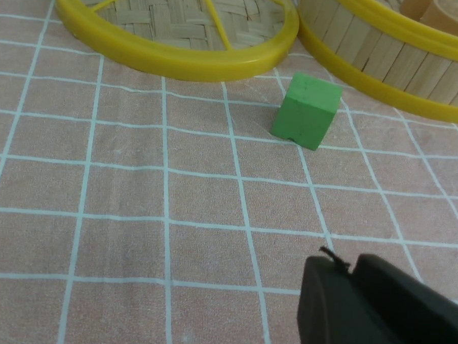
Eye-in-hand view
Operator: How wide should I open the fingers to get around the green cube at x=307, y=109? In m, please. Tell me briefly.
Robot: Maybe 0.038 m.
